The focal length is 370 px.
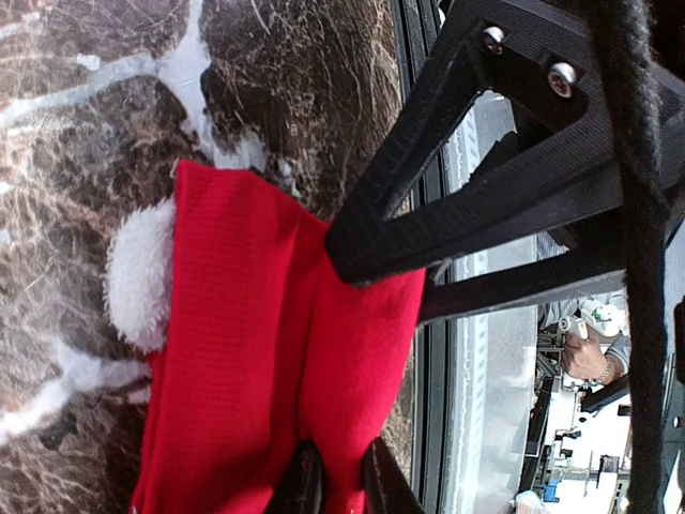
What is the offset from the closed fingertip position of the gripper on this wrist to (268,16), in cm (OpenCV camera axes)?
(-2.2, -12.4, 0.2)

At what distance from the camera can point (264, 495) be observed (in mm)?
78

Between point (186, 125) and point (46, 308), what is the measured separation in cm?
4.8

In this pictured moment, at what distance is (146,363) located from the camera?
2.52 inches

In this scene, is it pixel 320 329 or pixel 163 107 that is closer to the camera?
pixel 163 107

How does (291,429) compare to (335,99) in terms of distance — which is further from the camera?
(335,99)

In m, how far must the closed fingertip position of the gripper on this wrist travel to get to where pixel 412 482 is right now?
0.101

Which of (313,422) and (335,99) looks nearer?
(313,422)

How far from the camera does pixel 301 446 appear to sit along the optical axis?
0.268 ft

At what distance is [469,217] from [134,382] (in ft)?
0.236

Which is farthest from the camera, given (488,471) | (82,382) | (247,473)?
(488,471)

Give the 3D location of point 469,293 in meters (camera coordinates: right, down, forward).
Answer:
(0.038, 0.010, 0.100)

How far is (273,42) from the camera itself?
95mm

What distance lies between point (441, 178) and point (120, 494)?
0.655 feet

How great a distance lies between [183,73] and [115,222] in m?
0.038

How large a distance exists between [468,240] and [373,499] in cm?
5.7

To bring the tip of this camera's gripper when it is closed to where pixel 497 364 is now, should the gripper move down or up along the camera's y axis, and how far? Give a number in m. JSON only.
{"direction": "down", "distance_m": 0.040}

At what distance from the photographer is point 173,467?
0.062 metres

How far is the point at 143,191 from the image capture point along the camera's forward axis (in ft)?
0.214

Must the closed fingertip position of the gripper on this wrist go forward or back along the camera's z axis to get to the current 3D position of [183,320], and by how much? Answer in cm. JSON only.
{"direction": "back", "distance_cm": 2.1}

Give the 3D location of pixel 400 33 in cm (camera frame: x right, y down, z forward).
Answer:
(3.6, -12.0, 17.0)

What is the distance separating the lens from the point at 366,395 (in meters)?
0.084

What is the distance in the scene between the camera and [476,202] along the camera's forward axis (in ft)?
0.217

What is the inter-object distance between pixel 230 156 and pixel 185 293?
3.4 centimetres

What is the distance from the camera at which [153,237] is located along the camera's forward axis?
67 mm

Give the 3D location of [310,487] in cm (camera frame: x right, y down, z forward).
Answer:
(-0.5, 4.7, 6.6)

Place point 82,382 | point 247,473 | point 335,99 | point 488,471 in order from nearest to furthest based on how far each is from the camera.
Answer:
1. point 82,382
2. point 247,473
3. point 335,99
4. point 488,471
